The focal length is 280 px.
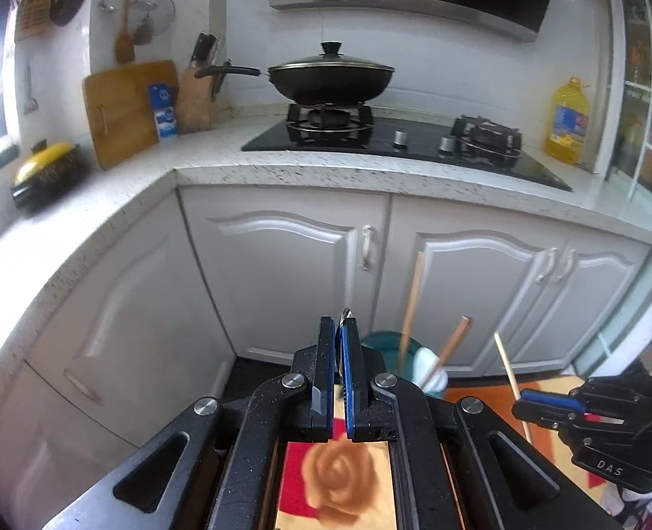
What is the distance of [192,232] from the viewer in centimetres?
61.0

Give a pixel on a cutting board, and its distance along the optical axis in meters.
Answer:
(122, 109), 0.531 meters

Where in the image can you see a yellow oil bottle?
[568,122]

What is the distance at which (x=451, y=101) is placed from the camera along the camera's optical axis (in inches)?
31.30

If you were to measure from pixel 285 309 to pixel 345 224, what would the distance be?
310 millimetres

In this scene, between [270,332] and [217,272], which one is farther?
[270,332]

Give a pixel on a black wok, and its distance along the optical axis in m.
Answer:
(330, 77), 0.499 m

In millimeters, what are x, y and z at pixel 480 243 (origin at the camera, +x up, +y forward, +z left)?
(44, 517, -322)

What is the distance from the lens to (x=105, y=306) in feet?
1.176

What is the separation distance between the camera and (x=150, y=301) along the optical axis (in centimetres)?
48.8

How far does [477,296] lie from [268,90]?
0.967 metres

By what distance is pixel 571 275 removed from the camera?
52.1 centimetres

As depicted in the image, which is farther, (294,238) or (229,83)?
(229,83)

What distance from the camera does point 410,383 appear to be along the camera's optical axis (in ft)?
0.258

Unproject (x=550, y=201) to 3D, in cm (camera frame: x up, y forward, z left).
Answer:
(12.2, 40.2, -43.6)

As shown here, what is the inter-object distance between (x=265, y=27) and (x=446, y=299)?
1.064m

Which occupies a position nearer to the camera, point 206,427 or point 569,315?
point 206,427

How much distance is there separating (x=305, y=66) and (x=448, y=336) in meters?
0.767

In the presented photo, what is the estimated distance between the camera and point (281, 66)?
50.1 cm

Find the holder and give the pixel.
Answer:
(385, 344)

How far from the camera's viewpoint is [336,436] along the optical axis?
1.146 ft

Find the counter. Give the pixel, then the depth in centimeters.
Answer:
(385, 172), 43.8 centimeters
